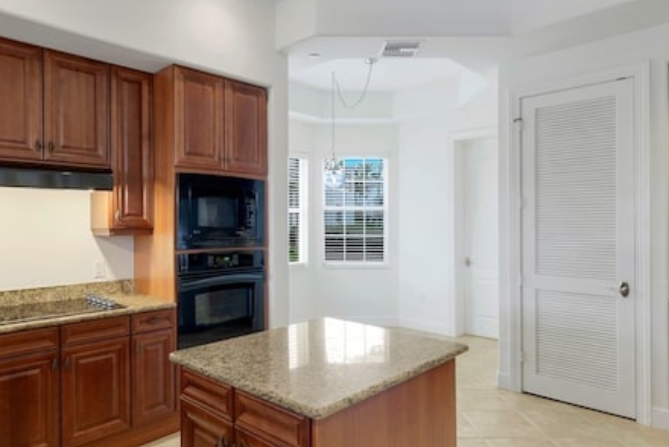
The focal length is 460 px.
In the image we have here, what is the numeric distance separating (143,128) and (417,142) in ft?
12.6

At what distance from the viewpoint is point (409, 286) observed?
6.23m

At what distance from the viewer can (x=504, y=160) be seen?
4070 millimetres

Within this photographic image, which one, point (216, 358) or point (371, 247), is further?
point (371, 247)

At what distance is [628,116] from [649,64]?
36 centimetres

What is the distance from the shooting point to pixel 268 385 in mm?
1469

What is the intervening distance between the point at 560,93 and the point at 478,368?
2.60m

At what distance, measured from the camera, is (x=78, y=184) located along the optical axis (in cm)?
274

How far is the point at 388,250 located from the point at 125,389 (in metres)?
4.18

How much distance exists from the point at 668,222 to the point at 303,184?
3.94 metres

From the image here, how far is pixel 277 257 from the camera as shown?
371cm

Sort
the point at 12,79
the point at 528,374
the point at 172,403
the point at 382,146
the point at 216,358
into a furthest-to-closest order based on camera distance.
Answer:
the point at 382,146 → the point at 528,374 → the point at 172,403 → the point at 12,79 → the point at 216,358

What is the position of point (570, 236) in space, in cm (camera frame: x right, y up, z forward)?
(181, -11, 372)

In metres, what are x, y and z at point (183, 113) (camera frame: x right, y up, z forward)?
(-1.06, 0.76, 3.12)

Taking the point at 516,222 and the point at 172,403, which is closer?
the point at 172,403

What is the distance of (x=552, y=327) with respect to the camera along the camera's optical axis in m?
3.81

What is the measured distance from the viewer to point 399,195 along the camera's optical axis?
6.31 m

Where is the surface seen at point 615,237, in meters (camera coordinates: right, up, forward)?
(2.03, -0.11, 3.53)

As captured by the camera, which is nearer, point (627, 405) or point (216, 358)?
point (216, 358)

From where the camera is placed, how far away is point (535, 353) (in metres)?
3.89

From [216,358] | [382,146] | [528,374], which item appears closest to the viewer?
[216,358]

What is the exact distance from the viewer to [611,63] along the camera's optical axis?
3550mm

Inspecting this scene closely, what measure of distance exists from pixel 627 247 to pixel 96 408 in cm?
375
